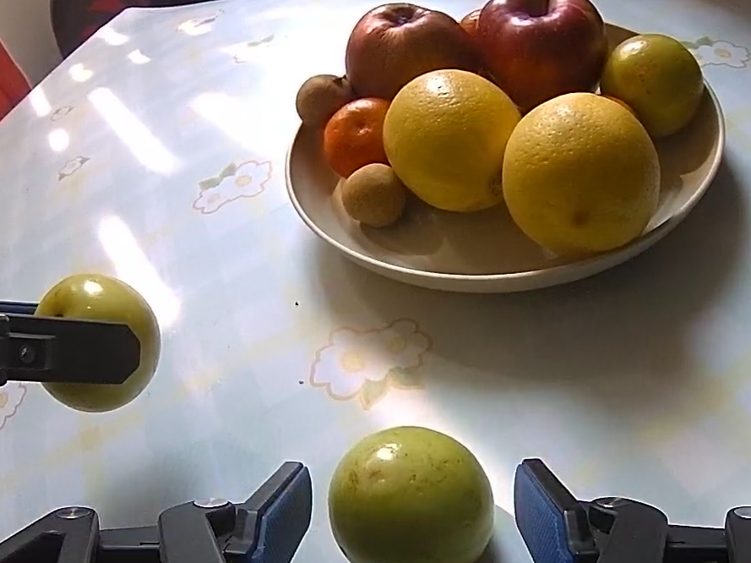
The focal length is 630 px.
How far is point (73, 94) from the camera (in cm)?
47.1
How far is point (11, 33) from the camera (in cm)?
99.8
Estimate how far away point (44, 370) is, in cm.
16.1
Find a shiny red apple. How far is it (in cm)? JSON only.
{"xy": [542, 37], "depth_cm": 24.1}
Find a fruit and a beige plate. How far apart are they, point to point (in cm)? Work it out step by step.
Fruit: pixel (410, 495), depth ≈ 12.4 cm
Beige plate: pixel (448, 251), depth ≈ 25.0 cm
Gap across the image ≈ 6.5 cm
Depth gap = 25.0 - 12.4 = 12.6 cm
Distance = sqrt(gap across the image^2 + depth gap^2) = sqrt(6.5^2 + 12.6^2) = 14.2 cm
